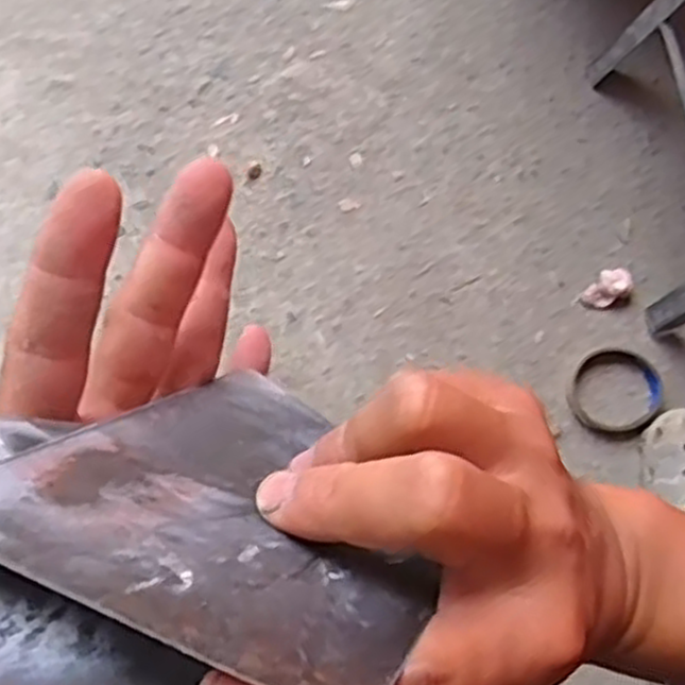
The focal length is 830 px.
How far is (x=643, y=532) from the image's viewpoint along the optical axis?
10.49 inches

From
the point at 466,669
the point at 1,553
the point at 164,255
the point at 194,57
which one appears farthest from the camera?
the point at 194,57

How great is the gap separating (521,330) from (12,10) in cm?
65.7

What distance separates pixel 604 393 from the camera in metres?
0.80

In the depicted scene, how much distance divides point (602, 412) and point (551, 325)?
97mm

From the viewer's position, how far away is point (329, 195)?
853mm

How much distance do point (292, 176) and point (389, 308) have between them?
0.18 m

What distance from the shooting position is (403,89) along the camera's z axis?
0.88 meters

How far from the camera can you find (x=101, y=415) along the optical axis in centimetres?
23.6

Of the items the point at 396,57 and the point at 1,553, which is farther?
the point at 396,57

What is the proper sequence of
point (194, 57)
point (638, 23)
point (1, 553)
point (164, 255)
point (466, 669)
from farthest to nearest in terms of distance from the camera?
point (194, 57)
point (638, 23)
point (164, 255)
point (466, 669)
point (1, 553)

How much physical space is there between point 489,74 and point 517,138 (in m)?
0.08

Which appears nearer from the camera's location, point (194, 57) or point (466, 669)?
point (466, 669)

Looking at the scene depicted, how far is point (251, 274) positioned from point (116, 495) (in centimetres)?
67.4

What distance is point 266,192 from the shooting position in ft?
2.87

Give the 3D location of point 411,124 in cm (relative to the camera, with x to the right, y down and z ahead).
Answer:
(7.3, -23.0, 87.0)

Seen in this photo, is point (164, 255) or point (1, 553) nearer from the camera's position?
point (1, 553)

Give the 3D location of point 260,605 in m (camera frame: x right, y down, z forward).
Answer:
(-0.017, 0.054, 0.175)

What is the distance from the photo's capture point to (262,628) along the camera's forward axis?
0.17 metres

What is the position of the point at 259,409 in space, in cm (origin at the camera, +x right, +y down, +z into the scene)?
(-2.6, 2.1, 26.2)

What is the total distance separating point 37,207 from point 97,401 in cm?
68.9

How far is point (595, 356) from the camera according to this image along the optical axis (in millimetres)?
799

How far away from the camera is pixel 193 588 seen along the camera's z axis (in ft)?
0.56
